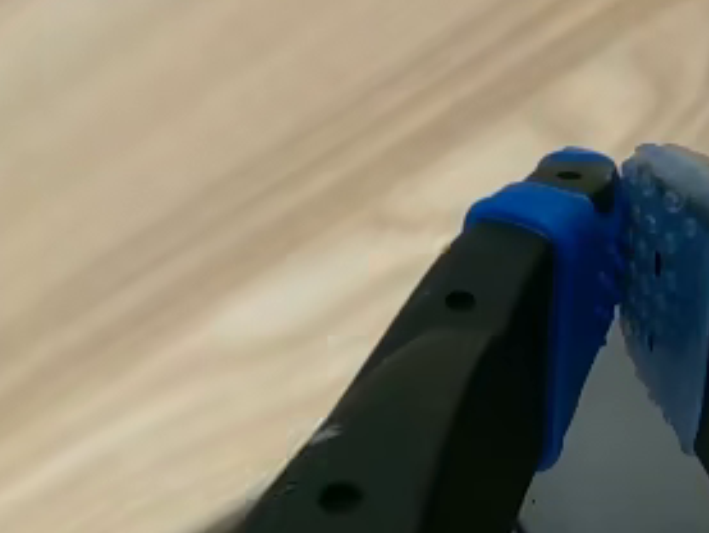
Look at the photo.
How far into the scene is pixel 449,170, counting from the camera? (in cm) Roughly is fine. Tell me briefly. Close to 19 cm.
What is the depth value of pixel 702,70? (in cm) Roughly is fine. Tell me briefly. That's 17 cm.
Less than 50 cm between the lens and pixel 323,267? Reply YES or NO. YES
Which object lies further away from the lens, pixel 541,111 or pixel 88,239? Tell me briefly. I think pixel 88,239.
What's the z-distance of pixel 136,385 from the camera? (in cm) Roughly is fine. Tell me briefly. Somewhere near 22 cm.
Along the viewing direction, how far away is pixel 472,126? (in cm) Roughly is fine. Tell me briefly. Depth: 19 cm.
Pixel 136,385 is how far from pixel 702,70? (in cm) Roughly is fine. Tell me briefly. Looks like 13 cm.
